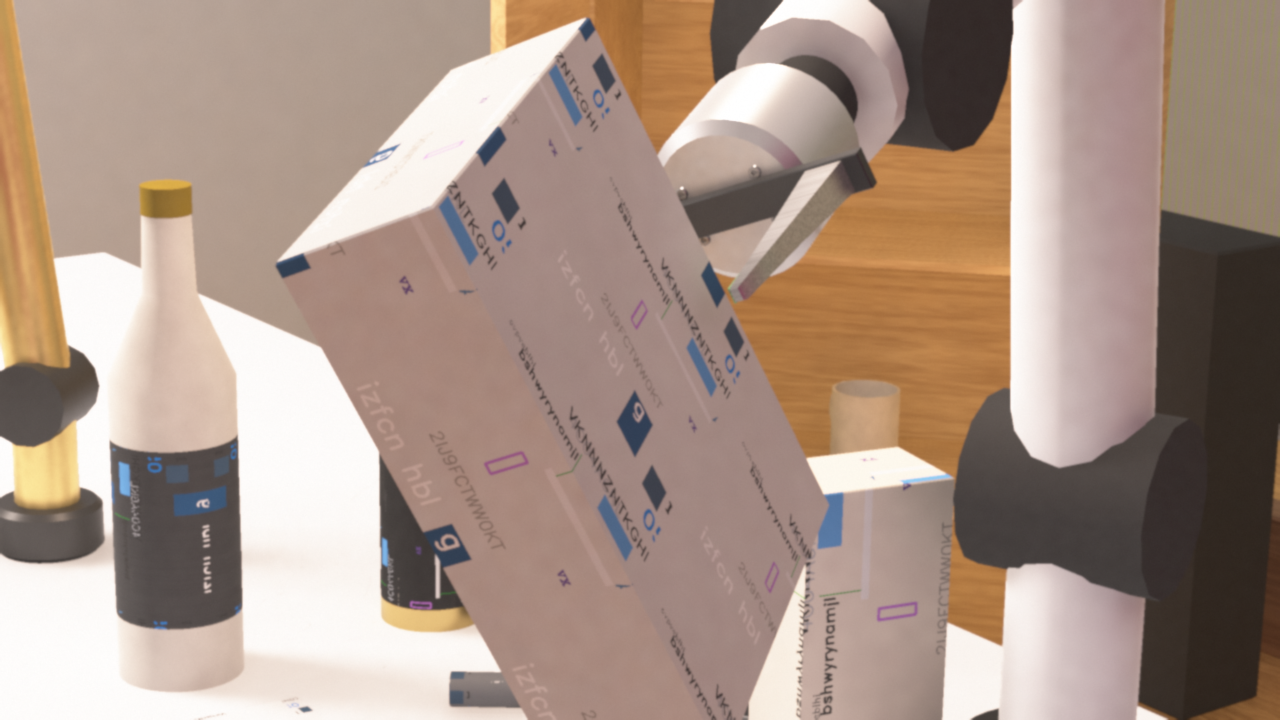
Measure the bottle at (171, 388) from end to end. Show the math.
Physical size ≈ 30.6 cm
Edge pixels: (163, 180), (183, 691)
Apparent size = √((183 − 163)² + (691 − 180)²) = 511 px
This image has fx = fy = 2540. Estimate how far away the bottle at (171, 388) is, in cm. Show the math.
Depth = focal length × physical size ÷ apparent size = 2540 × 30.6 ÷ 511 = 152.1 cm
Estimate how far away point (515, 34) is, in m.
2.37
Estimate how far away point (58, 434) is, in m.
1.72
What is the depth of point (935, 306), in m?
2.88
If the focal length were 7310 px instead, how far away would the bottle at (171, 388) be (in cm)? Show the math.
Depth = focal length × physical size ÷ apparent size = 7310 × 30.6 ÷ 511 = 437.7 cm
